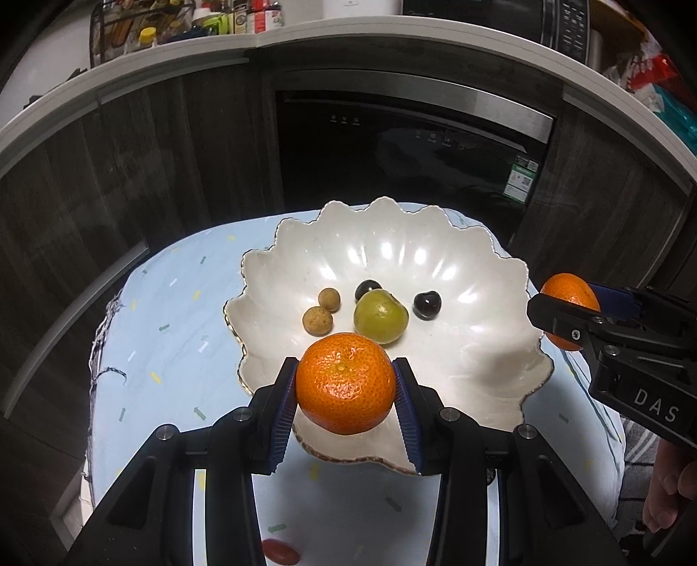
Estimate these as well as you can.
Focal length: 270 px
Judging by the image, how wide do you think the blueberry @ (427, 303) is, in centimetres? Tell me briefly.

The blueberry @ (427, 303) measures 3 centimetres across.

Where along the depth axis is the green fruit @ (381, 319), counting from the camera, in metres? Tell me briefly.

The estimated depth of the green fruit @ (381, 319) from the camera is 0.22 metres.

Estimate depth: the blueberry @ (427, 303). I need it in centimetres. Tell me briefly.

From the viewpoint of this photo, the blueberry @ (427, 303) is 25 centimetres away.

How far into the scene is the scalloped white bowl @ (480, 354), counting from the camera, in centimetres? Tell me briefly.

The distance from the camera to the scalloped white bowl @ (480, 354) is 23 centimetres.

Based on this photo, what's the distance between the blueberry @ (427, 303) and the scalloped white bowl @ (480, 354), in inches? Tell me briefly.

Measured in 3D, the distance from the blueberry @ (427, 303) to the scalloped white bowl @ (480, 354) is 3 inches.

